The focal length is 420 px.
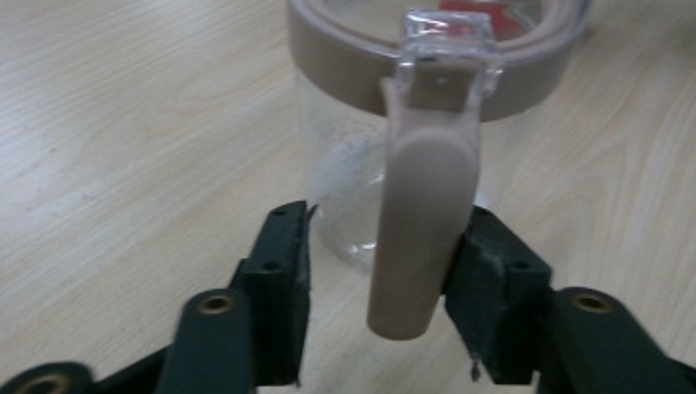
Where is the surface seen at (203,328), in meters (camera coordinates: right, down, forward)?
(-0.023, 0.021, 0.065)

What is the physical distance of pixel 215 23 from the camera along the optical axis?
0.917ft

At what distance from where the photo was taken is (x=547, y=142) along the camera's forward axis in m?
0.211

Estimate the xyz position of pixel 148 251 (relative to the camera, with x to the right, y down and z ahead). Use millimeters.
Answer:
(-79, 22, 163)

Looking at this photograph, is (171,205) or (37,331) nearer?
(37,331)

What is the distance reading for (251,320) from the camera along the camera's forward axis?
0.068 metres

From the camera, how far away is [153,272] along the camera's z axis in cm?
15.8

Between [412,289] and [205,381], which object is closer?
[205,381]

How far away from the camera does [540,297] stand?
0.072 m

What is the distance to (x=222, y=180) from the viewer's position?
189 millimetres

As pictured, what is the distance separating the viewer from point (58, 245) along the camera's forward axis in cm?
16.4

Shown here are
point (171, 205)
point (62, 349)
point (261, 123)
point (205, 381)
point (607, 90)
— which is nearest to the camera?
point (205, 381)

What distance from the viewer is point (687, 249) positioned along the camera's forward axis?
17.1 cm

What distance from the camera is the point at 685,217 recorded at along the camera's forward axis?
182 millimetres

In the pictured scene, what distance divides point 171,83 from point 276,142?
0.081m

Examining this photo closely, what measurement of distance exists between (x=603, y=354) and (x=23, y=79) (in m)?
0.296

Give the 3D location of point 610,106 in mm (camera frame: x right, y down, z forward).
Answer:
(147, -51, 232)

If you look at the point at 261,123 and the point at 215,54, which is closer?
the point at 261,123

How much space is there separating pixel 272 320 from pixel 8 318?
12.9 cm

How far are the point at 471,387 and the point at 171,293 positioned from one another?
4.36 inches

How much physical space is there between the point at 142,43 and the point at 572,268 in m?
0.271

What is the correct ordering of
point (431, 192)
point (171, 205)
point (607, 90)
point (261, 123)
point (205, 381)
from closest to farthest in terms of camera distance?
point (205, 381) < point (431, 192) < point (171, 205) < point (261, 123) < point (607, 90)

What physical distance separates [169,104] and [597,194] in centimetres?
21.8
